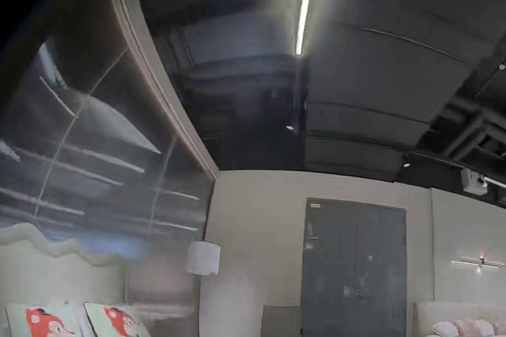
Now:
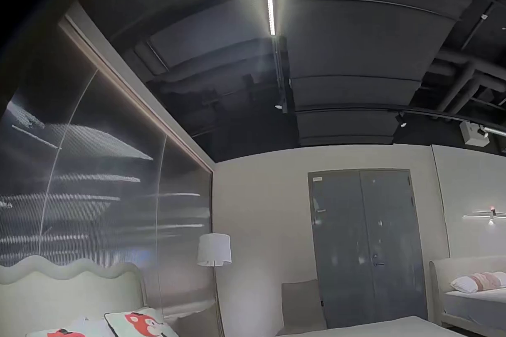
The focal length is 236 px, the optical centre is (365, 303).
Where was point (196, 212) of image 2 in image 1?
[192, 215]
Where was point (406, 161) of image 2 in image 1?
[404, 200]
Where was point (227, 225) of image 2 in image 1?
[220, 234]
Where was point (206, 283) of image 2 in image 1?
[190, 289]
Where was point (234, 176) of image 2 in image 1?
[236, 188]
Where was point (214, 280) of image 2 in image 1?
[198, 289]
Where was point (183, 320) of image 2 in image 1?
[162, 322]
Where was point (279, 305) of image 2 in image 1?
[258, 325]
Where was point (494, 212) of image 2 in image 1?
[482, 261]
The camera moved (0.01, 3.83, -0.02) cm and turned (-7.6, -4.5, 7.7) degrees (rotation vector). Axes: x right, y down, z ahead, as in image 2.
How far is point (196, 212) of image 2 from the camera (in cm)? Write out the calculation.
Same point in image 1: (192, 215)
Lens distortion: too large to triangulate
Depth by eye ~ 225.1 cm
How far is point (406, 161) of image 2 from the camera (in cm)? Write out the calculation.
Same point in image 1: (404, 200)
Lens distortion: too large to triangulate
Depth by eye ~ 302.3 cm
